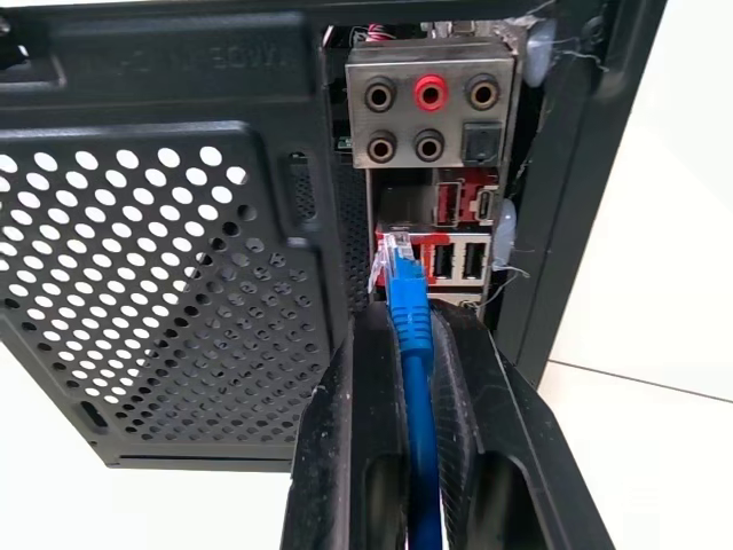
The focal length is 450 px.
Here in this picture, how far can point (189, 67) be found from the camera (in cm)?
9.4

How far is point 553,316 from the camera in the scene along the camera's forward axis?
139mm

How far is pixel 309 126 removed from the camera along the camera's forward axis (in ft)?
0.337

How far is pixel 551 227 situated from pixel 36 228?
0.456 ft

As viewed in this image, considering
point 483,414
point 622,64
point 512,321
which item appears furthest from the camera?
point 512,321

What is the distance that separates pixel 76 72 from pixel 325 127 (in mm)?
54

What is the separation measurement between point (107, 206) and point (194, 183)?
0.026 m

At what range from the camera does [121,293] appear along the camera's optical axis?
137 millimetres

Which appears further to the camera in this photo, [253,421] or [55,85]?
[253,421]

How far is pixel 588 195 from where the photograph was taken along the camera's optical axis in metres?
0.113

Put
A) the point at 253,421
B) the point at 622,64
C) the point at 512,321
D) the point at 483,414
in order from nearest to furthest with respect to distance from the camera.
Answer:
1. the point at 483,414
2. the point at 622,64
3. the point at 512,321
4. the point at 253,421

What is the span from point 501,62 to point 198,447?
0.185 meters

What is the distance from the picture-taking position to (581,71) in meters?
0.095

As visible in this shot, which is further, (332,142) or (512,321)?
(512,321)

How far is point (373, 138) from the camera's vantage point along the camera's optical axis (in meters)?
0.108

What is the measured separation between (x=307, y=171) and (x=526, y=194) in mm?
56

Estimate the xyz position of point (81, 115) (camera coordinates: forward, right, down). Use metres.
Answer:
(0.101, -0.063, -0.036)

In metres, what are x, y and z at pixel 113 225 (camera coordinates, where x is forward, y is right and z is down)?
(0.120, -0.066, -0.013)

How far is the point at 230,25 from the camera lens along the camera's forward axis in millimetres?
90

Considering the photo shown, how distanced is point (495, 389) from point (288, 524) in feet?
0.109

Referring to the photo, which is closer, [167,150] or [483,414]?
[483,414]

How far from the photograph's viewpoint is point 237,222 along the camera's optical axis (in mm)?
119

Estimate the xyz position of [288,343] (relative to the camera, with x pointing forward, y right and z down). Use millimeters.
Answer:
(150, -24, 22)
